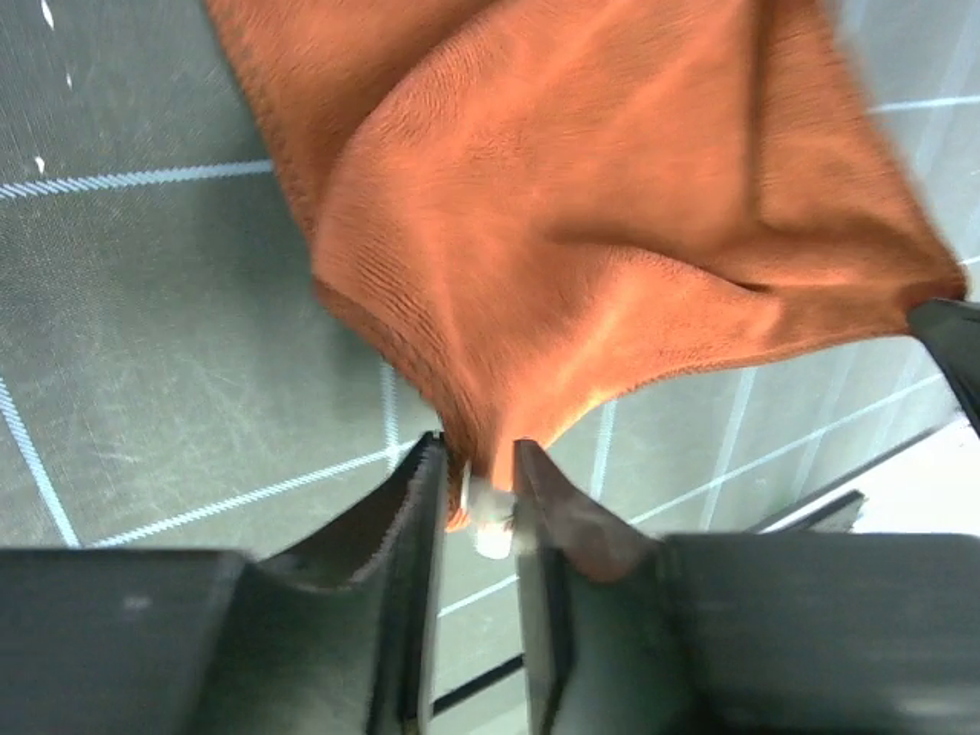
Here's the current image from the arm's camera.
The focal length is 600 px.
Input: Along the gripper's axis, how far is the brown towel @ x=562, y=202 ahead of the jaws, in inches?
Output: 3.7 in
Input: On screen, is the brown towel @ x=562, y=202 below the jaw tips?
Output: Nope
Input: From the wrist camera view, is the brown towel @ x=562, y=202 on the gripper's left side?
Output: Nope
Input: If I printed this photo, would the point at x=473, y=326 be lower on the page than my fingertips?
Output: Nope
